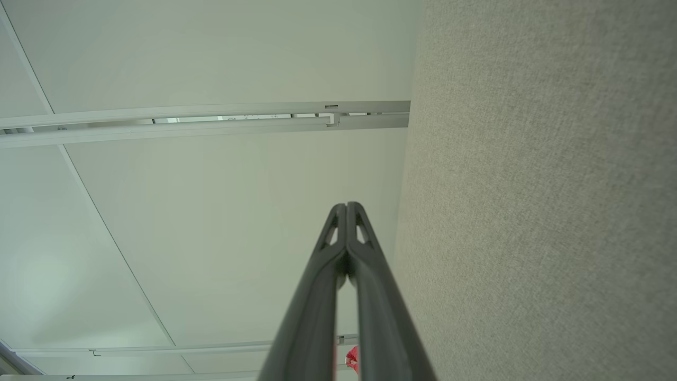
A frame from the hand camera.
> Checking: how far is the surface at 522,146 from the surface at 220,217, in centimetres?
Roughly 85.0 centimetres.
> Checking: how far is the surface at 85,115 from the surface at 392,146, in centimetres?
Roughly 84.7 centimetres.
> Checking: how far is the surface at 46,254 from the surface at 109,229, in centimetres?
Roughly 27.8 centimetres.
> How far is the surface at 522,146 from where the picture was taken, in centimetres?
Roughly 17.4 centimetres.
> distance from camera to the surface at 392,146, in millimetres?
Roughly 761 millimetres.
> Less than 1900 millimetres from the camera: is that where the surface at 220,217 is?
Yes.
